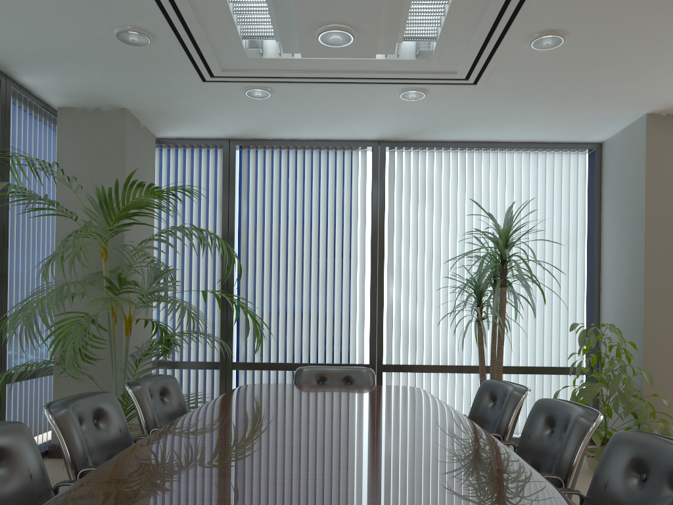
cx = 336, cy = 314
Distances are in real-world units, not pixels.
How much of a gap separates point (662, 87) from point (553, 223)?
172 cm

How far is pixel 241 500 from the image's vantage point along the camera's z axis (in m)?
1.58

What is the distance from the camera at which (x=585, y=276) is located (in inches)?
236

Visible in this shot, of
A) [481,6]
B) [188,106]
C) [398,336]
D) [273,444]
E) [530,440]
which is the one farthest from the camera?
[398,336]

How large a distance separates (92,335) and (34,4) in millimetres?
2325

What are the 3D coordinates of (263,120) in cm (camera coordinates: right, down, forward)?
(-66, -177, 529)

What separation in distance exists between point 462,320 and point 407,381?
0.84m

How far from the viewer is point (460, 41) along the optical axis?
3.74 metres

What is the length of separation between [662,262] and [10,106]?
553cm

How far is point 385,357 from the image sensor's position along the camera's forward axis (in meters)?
6.00

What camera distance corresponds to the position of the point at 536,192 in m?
5.93

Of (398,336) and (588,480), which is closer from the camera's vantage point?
(588,480)

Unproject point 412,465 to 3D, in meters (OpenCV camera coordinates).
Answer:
(0.26, 0.52, 1.99)

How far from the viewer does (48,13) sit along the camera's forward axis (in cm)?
346

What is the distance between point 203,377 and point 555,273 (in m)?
3.76

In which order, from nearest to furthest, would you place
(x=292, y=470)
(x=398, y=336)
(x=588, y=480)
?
(x=292, y=470), (x=588, y=480), (x=398, y=336)

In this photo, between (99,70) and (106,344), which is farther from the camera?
(106,344)

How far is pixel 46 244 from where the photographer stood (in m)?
5.29

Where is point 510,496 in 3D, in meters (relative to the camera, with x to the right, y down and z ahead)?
(0.50, 0.52, 1.65)

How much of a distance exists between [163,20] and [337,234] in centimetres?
285

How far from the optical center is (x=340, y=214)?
595cm

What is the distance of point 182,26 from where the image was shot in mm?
3564

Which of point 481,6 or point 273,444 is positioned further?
point 481,6
